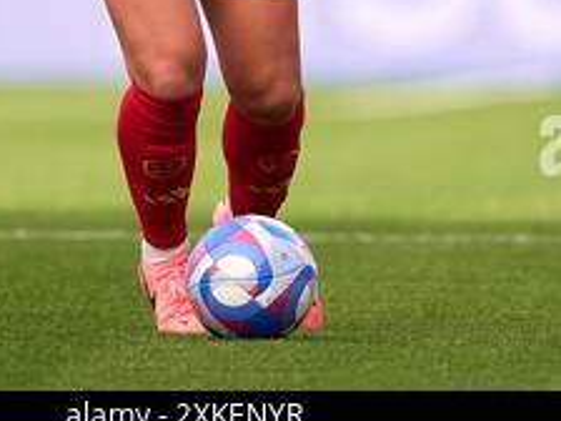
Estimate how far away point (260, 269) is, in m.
12.73
